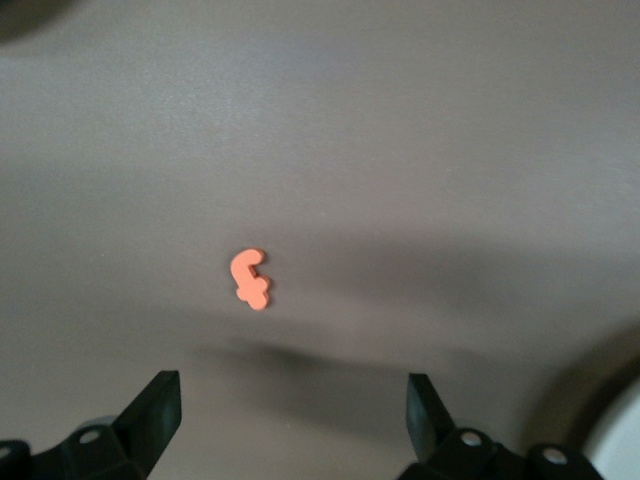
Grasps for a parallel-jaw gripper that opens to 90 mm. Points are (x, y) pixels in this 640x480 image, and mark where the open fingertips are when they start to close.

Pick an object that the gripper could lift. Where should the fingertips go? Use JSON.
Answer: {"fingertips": [[217, 283], [289, 270]]}

